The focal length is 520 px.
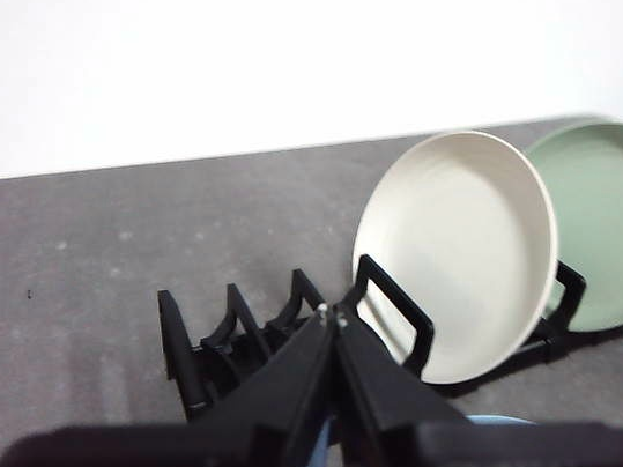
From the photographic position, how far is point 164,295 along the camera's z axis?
391mm

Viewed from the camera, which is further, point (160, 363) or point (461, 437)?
point (160, 363)

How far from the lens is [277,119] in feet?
2.669

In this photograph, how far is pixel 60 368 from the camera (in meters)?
0.430

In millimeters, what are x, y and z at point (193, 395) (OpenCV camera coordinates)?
(-68, 94, 311)

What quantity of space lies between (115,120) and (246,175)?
0.191m

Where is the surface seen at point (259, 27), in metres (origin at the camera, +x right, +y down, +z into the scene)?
(-0.073, -0.289, 0.730)

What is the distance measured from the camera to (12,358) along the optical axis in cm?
43.5

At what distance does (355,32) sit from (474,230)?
1.571 feet

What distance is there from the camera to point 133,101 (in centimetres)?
72.1

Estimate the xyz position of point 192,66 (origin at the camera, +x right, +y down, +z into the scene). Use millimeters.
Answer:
(-164, -231, 726)

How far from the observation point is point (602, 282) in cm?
46.4

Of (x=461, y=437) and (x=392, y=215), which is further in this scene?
(x=392, y=215)

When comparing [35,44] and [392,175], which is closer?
[392,175]

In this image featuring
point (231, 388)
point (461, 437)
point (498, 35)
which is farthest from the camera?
point (498, 35)

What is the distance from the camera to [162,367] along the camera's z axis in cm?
43.5

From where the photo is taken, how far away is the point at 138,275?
1.767 feet

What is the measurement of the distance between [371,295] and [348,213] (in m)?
0.220

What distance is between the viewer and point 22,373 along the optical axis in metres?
0.422

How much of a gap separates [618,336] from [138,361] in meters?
0.431

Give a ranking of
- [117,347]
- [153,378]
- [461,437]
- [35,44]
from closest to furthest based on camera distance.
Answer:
[461,437], [153,378], [117,347], [35,44]

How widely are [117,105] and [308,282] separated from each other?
450mm

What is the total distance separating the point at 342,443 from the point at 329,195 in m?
0.602
